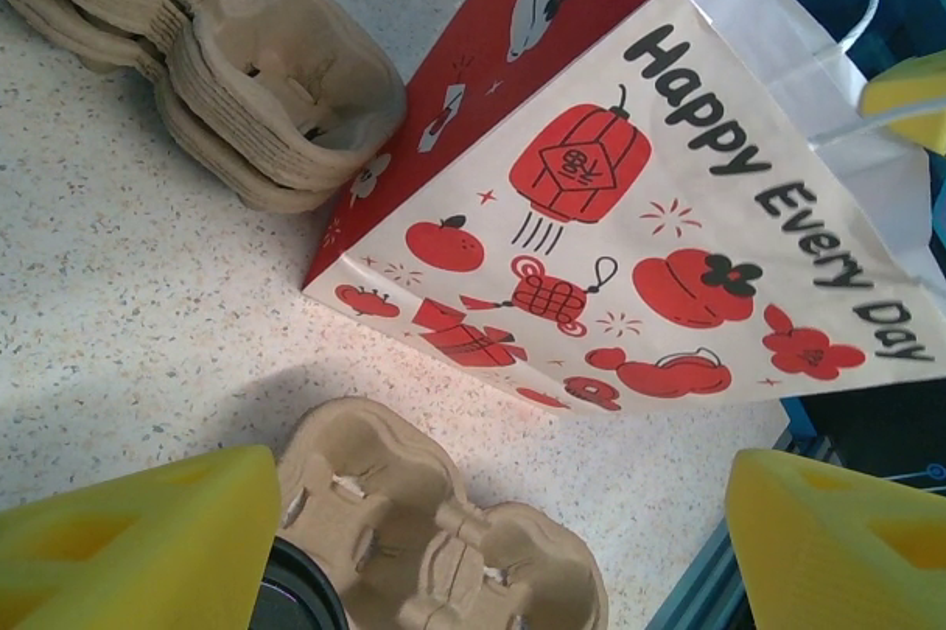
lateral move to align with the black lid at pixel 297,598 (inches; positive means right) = -2.4
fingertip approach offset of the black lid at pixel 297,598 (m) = 0.044
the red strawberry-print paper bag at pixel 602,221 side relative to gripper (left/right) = right
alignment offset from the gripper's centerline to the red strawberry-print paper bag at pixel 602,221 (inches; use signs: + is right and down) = 1.6, 1.1
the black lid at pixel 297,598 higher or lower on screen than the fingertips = lower
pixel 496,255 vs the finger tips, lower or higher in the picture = higher
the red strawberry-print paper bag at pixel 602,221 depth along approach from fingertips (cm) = 16.0
